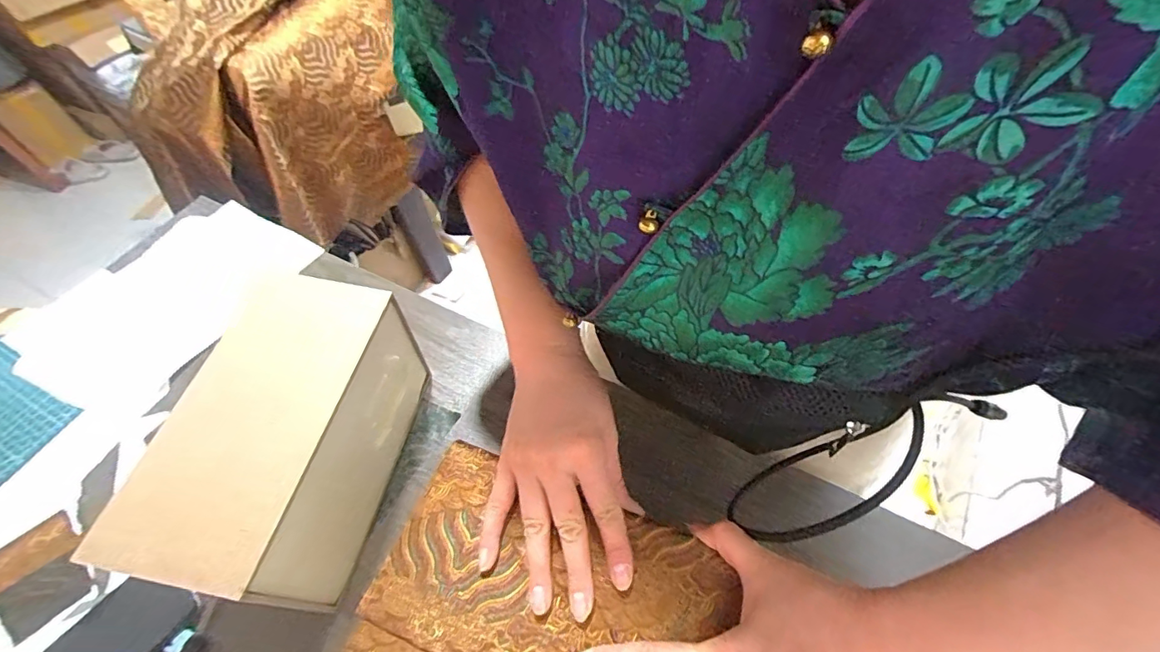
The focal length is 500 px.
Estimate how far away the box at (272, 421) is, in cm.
46.9
